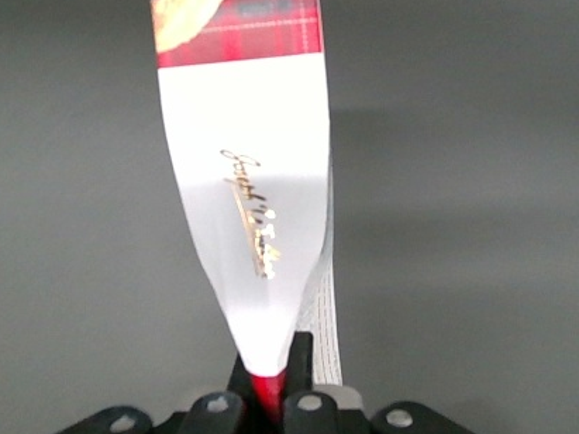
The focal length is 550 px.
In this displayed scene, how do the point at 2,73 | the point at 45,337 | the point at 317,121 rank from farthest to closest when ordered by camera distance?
1. the point at 45,337
2. the point at 2,73
3. the point at 317,121

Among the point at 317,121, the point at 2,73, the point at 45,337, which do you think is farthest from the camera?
the point at 45,337

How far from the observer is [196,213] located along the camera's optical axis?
5.11 inches

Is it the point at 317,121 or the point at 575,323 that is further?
the point at 575,323

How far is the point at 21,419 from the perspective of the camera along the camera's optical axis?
0.376m

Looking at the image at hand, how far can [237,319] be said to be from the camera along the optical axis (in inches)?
5.17

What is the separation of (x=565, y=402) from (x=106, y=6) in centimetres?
41.5

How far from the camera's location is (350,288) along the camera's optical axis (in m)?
0.374

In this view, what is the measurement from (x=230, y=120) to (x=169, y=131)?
0.048 ft

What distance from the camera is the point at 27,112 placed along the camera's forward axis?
35.0 cm

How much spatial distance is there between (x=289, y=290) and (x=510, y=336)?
0.997ft

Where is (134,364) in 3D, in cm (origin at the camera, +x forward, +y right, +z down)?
(37.4, -10.2, 9.7)

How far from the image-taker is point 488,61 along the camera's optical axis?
357 mm

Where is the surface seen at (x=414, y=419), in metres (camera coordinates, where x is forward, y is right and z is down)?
(0.109, 0.025, 0.040)

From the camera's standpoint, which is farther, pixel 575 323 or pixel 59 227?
pixel 575 323

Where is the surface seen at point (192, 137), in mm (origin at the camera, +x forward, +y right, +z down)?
(128, -23, -19)

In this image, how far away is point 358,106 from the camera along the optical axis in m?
0.358

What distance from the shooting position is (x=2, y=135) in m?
0.352

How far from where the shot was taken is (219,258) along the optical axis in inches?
5.12

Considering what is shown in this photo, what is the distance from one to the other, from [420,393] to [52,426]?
24.8 centimetres

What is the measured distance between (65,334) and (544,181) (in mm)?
338

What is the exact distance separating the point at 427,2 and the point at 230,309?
0.966 feet

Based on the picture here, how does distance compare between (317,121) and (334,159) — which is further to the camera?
(334,159)
